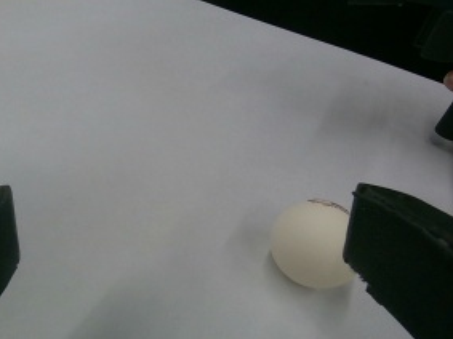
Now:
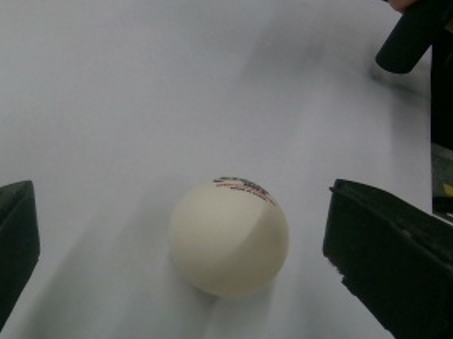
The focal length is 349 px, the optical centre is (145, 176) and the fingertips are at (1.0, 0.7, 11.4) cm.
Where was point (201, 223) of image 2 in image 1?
[302, 228]
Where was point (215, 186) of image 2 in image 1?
[310, 203]
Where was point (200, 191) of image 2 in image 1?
[298, 206]
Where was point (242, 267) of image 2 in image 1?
[334, 262]
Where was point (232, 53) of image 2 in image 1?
[309, 116]
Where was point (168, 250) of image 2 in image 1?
[267, 257]
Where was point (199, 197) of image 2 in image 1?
[297, 211]
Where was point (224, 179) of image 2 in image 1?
[316, 199]
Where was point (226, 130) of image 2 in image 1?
[306, 173]
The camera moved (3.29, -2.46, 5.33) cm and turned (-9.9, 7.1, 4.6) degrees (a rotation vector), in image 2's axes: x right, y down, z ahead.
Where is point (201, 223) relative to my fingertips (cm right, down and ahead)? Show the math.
In image 1: (302, 228)
Lens distortion: small
Corrected for the turn = (302, 228) rotated by (9.9, -7.1, -4.6) degrees = (253, 156)
Disparity in y = 156 - 223 = -67 px
Pixels from centre = 156 - 176 = -20 px
Depth = (focal length × move down - pixels from centre × move ahead) / disparity = (349 × (-2.46) - (-20) × 5.33) / (-67) = (-858.54 - (-106.6)) / (-67) = -751.94 / (-67) = 11.2 cm
Right of the camera = (x - centre x) × depth / focal length = (201 - 145) × 11.2 / 349 = 1.8 cm
Down from the camera = (y - centre y) × depth / focal length = (223 - 176) × 11.2 / 349 = 1.5 cm
Offset = (right, down, depth) - fingertips = (1.8, 1.5, 11.2) - (1.0, 0.7, 11.4) = (0.8, 0.8, -0.2) cm
Between the fingers? yes
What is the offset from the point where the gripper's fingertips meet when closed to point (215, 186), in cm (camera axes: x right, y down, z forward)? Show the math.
In image 1: (310, 203)
Lens distortion: small
Corrected for the turn = (310, 203) rotated by (9.9, -7.1, -4.6) degrees = (260, 132)
Disparity in y = 132 - 186 = -54 px
Pixels from centre = 132 - 176 = -44 px
Depth = (focal length × move down - pixels from centre × move ahead) / disparity = (349 × (-2.46) - (-44) × 5.33) / (-54) = (-858.54 - (-234.52)) / (-54) = -624.02 / (-54) = 11.6 cm
Right of the camera = (x - centre x) × depth / focal length = (215 - 145) × 11.6 / 349 = 2.3 cm
Down from the camera = (y - centre y) × depth / focal length = (186 - 176) × 11.6 / 349 = 0.3 cm
Offset = (right, down, depth) - fingertips = (2.3, 0.3, 11.6) - (1.0, 0.7, 11.4) = (1.3, -0.4, 0.2) cm
Between the fingers? yes
